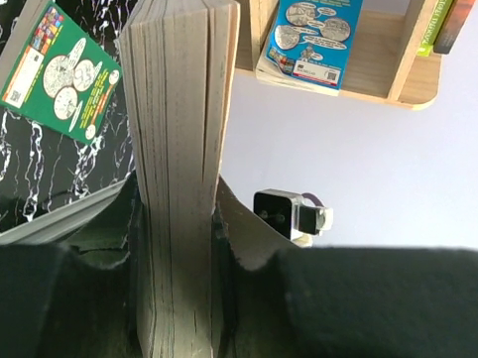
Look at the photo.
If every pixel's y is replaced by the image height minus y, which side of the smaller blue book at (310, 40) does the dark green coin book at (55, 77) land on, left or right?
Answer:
Left
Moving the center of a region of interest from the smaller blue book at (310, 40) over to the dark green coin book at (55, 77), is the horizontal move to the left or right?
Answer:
Left
